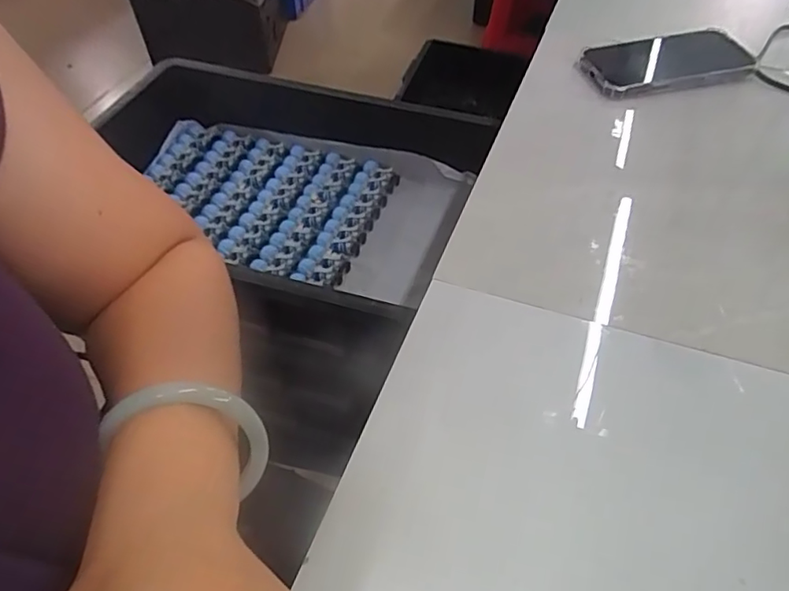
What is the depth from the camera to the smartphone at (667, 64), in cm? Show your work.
Opposite edges: (586, 76), (748, 50)
Physical span across the view ≈ 16.4 cm
Apparent span = sqrt((748 - 586)^2 + (76 - 50)^2) = 164 px
Focal length ≈ 540 px
Depth = focal length * physical span / apparent span = 540 * 16.4 / 164 = 54.0 cm
